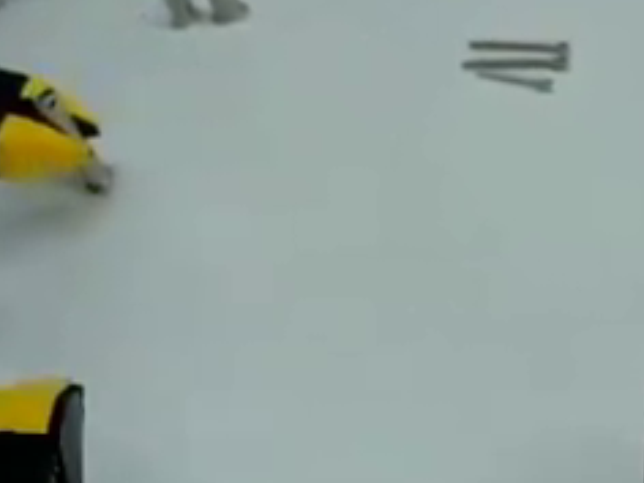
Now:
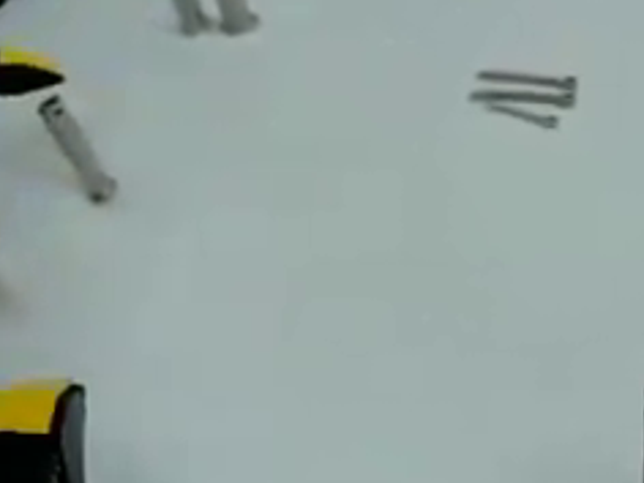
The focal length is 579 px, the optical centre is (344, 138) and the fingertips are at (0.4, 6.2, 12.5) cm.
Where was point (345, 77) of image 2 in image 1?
[336, 58]
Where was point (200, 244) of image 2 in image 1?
[197, 230]
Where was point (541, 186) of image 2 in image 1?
[534, 158]
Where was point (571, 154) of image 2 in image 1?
[564, 123]
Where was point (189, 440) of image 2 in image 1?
[188, 429]
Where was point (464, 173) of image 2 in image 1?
[459, 143]
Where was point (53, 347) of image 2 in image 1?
[50, 345]
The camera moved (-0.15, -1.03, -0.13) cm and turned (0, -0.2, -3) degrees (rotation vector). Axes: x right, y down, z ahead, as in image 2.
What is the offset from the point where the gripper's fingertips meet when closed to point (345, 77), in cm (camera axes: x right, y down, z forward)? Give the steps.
In image 1: (336, 58)
Lens distortion: small
Corrected for the turn = (336, 58) rotated by (0, 0.2, 3) degrees = (342, 58)
Shift in y = 58 - 77 = -19 px
Pixels from centre = 58 - 138 = -80 px
Depth = (focal length * move down - pixels from centre * move ahead) / shift = (579 * (-1.03) - (-80) * (-0.13)) / (-19) = (-596.37 - 10.4) / (-19) = -606.77 / (-19) = 31.9 cm
Right of the camera = (x - centre x) * depth / focal length = (345 - 344) * 31.9 / 579 = 0.1 cm
Down from the camera = (y - centre y) * depth / focal length = (77 - 138) * 31.9 / 579 = -3.4 cm
Offset = (right, down, depth) - fingertips = (0.1, -3.4, 31.9) - (0.4, 6.2, 12.5) = (-0.3, -9.6, 19.4) cm
Would closing now pinch that exact spot? no
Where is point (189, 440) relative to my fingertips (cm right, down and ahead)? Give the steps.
In image 1: (188, 429)
Lens distortion: too large to triangulate
Depth ~ 17.9 cm
Right of the camera ~ -5.5 cm
Down from the camera ~ 10.7 cm
Offset = (right, down, depth) - fingertips = (-5.5, 10.7, 17.9) - (0.4, 6.2, 12.5) = (-5.9, 4.5, 5.4) cm
Would closing now pinch that exact spot? no
